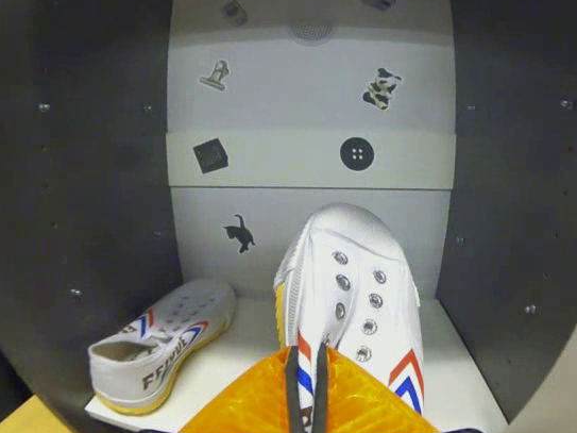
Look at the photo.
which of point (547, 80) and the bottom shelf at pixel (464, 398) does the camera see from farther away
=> the bottom shelf at pixel (464, 398)
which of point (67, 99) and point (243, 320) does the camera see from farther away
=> point (243, 320)
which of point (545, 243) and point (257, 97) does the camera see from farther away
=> point (257, 97)
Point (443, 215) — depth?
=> 40 cm
